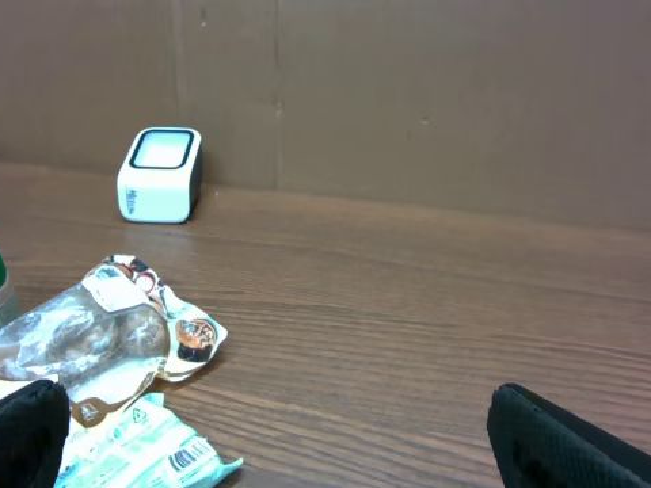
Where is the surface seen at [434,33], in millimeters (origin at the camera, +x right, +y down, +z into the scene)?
(123, -241, 513)

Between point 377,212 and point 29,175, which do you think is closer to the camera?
point 377,212

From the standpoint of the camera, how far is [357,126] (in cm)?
57.7

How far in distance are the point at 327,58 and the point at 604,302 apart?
39.9 centimetres

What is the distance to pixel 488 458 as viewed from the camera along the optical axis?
11.25 inches

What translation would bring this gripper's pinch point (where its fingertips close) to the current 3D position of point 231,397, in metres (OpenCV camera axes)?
(-0.058, 0.076, 0.215)

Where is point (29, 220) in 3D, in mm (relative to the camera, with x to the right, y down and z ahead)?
(-375, -30, 519)

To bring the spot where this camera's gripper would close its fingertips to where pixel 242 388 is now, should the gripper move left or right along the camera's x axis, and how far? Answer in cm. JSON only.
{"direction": "left", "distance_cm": 5.1}

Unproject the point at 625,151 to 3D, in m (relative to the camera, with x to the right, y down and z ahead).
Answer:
(0.345, -0.107, 0.541)

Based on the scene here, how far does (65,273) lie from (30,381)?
18.8cm

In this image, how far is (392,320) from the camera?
398 mm

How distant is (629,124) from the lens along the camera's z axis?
526 millimetres

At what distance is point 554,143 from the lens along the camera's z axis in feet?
1.802

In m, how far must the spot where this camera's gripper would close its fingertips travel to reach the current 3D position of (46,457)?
0.048

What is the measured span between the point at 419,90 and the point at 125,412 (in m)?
0.471

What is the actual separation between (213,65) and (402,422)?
489mm

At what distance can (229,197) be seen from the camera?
2.012ft

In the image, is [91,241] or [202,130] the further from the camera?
[202,130]

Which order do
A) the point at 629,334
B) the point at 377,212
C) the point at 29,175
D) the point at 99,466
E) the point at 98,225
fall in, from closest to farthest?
the point at 99,466 → the point at 629,334 → the point at 98,225 → the point at 377,212 → the point at 29,175

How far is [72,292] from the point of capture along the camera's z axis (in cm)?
31.8

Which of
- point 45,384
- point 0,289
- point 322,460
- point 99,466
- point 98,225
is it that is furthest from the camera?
point 98,225

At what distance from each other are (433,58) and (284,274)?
309 millimetres

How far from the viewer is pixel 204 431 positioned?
283 millimetres

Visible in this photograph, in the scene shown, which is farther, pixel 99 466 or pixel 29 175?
pixel 29 175

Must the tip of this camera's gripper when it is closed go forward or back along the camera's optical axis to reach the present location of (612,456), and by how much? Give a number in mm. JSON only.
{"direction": "back", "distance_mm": 27}

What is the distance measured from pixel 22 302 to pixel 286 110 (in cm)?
38.4

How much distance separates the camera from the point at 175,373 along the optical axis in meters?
0.311
